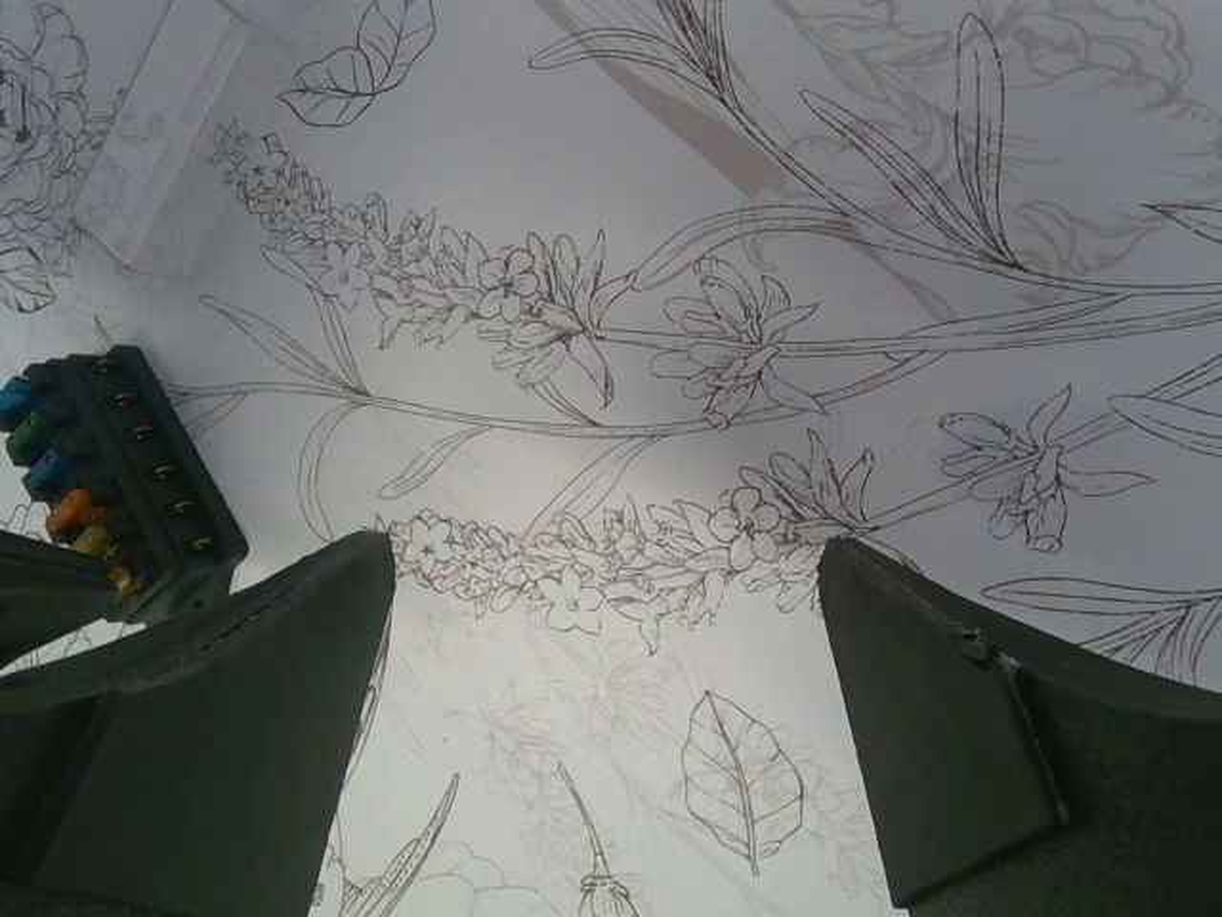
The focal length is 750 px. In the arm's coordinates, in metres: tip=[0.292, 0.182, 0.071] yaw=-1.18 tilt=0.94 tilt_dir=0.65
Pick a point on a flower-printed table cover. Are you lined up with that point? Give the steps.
Flower-printed table cover: at (617, 304)
Where the gripper would land, going straight down: (675, 531)
Error right in the picture ≈ -0.016 m
Error up in the picture ≈ 0.064 m
Picture right, in the arm's axes = (cos(yaw), sin(yaw)) = (cos(-1.18), sin(-1.18)) = (0.381, -0.925)
Picture up, in the arm's axes = (-sin(yaw), cos(yaw)) = (0.925, 0.381)
Move = error right · picture right + error up · picture up = -0.016 · (0.381, -0.925) + 0.064 · (0.925, 0.381) = (0.053, 0.039) m
Target = tip + move = (0.292, 0.182) + (0.053, 0.039) = (0.345, 0.221) m
Length of the move = √(0.053² + 0.039²) = 0.066 m
Lined up (within 0.02 m)? 0.066 ≥ 0.02, so no
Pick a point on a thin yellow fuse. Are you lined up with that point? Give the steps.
Thin yellow fuse: at (96, 543)
Where the gripper would land, going straight down: (675, 531)
Error right in the picture ≈ -0.185 m
Error up in the picture ≈ -0.006 m
Picture right, in the arm's axes = (cos(yaw), sin(yaw)) = (cos(-1.18), sin(-1.18)) = (0.381, -0.925)
Picture up, in the arm's axes = (-sin(yaw), cos(yaw)) = (0.925, 0.381)
Move = error right · picture right + error up · picture up = -0.185 · (0.381, -0.925) + (-0.006) · (0.925, 0.381) = (-0.076, 0.169) m
Target = tip + move = (0.292, 0.182) + (-0.076, 0.169) = (0.216, 0.351) m
Length of the move = √((-0.076)² + 0.169²) = 0.185 m
Lined up (within 0.02 m)? 0.185 ≥ 0.02, so no
